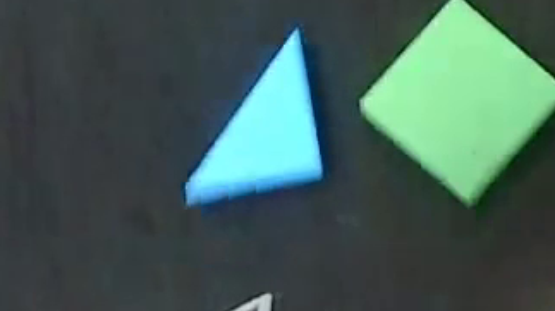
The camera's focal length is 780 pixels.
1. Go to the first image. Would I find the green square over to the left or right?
right
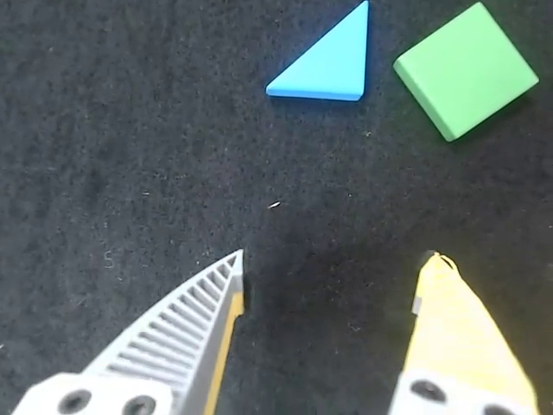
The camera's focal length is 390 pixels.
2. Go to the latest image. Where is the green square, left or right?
right
